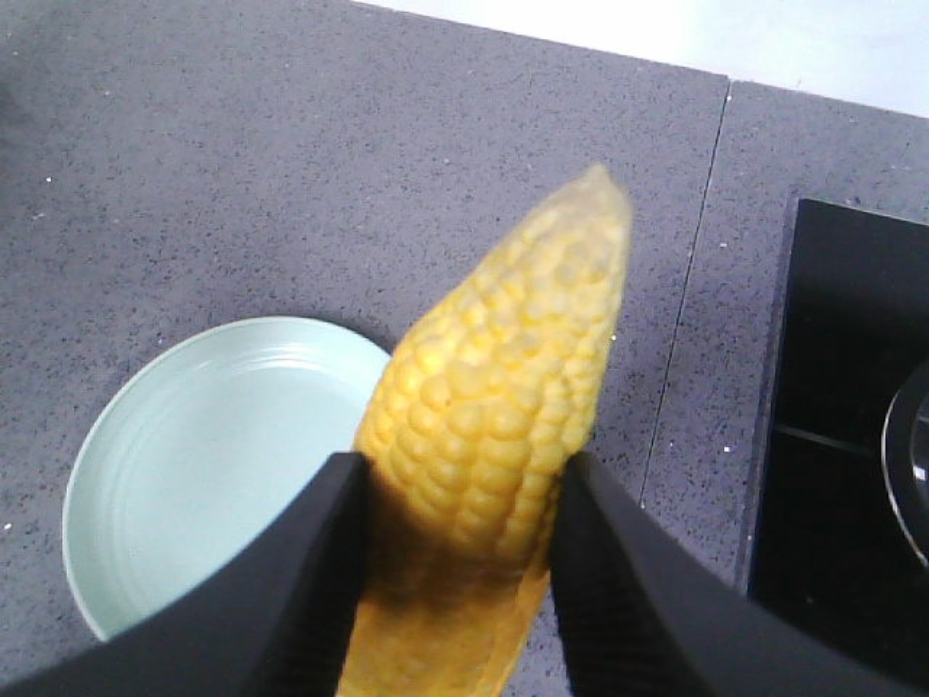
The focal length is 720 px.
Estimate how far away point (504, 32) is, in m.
0.586
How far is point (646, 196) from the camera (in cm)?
50.0
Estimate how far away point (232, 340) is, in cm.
42.9
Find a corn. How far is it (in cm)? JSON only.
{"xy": [482, 407], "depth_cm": 10.4}
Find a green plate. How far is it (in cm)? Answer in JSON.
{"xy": [221, 429], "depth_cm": 41.4}
